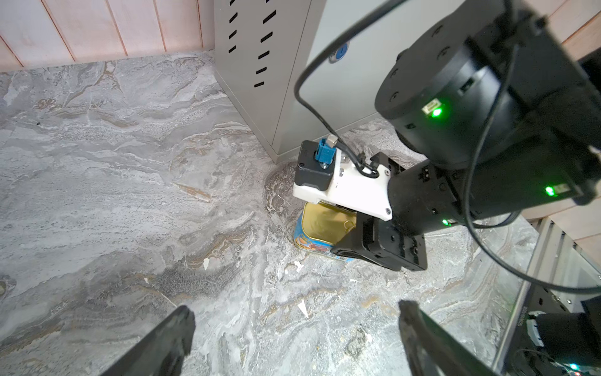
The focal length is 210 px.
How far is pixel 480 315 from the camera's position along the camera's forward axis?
0.334 m

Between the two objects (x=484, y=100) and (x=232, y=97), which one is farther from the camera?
(x=232, y=97)

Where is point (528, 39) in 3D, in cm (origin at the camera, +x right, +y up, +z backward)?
(9.6, 5.9, -8.7)

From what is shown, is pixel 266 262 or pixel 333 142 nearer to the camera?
pixel 333 142

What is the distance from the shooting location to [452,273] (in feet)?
1.170

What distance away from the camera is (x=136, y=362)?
0.064 metres

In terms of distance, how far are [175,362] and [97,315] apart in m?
0.203

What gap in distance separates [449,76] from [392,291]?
29.0cm

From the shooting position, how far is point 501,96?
10.0 cm

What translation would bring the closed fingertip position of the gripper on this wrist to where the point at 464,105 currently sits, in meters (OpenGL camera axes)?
(0.086, 0.092, -0.011)

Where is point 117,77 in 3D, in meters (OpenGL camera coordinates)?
(-0.290, 0.179, -0.346)

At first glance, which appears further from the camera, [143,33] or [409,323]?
[143,33]

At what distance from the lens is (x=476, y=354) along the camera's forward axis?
11.92 inches

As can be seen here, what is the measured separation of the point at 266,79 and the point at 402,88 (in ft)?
0.680

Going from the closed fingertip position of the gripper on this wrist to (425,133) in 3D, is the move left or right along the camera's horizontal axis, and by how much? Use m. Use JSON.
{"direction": "right", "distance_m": 0.076}

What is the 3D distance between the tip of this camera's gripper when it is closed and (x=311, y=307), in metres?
0.196

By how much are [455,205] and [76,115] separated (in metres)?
0.463

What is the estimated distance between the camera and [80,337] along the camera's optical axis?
19.9 centimetres

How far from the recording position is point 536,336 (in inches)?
13.05

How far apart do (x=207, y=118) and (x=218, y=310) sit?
0.278 m

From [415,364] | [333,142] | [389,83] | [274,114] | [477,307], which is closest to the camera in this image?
[415,364]

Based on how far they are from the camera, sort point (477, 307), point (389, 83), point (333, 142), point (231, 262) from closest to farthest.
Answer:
point (389, 83), point (333, 142), point (231, 262), point (477, 307)

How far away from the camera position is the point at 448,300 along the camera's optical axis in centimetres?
33.0

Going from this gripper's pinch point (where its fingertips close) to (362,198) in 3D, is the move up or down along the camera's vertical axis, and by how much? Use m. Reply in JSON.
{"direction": "up", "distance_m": 0.047}

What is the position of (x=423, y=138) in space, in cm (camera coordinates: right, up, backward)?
(7.7, 3.1, -12.5)

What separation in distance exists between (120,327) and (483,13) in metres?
0.349

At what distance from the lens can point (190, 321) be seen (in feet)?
0.302
